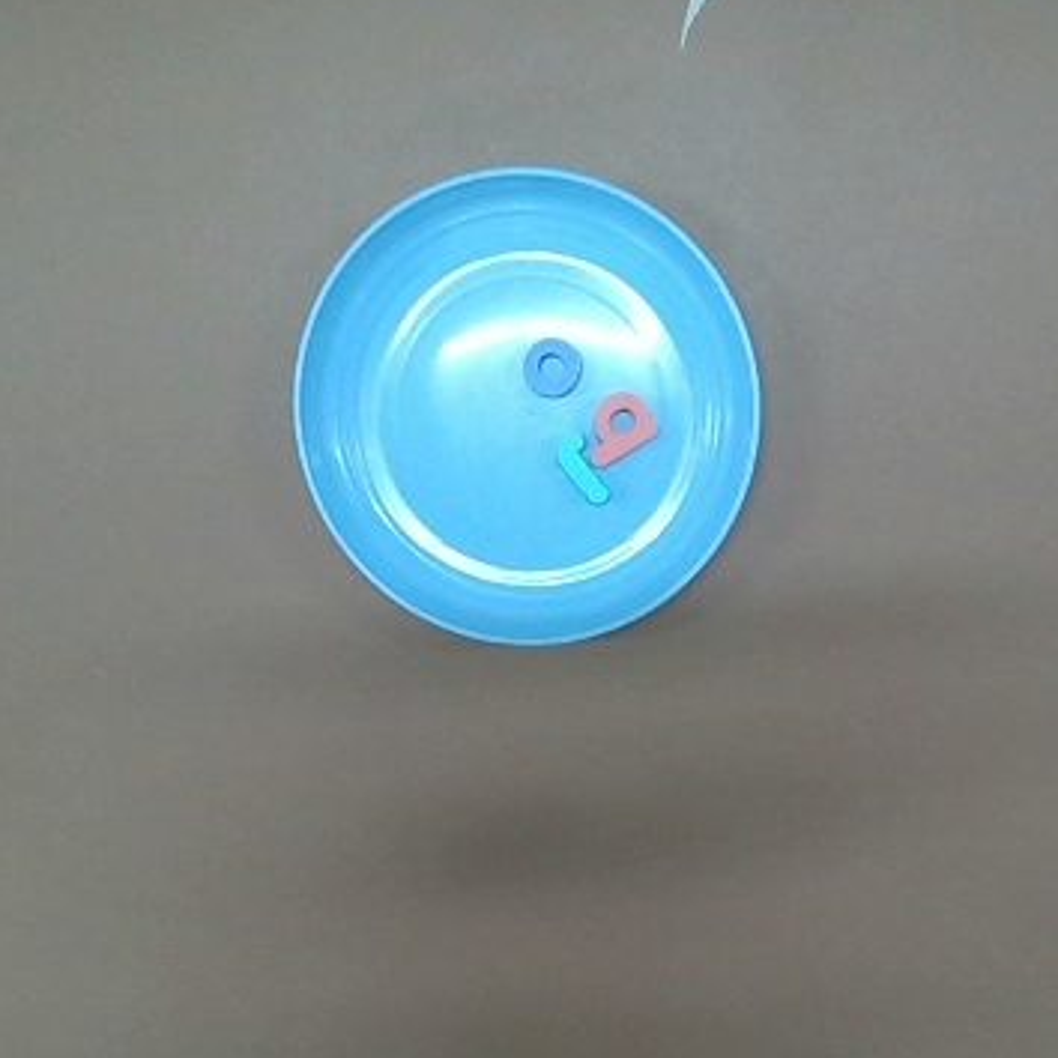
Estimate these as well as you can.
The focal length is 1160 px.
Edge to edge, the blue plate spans 20 centimetres.
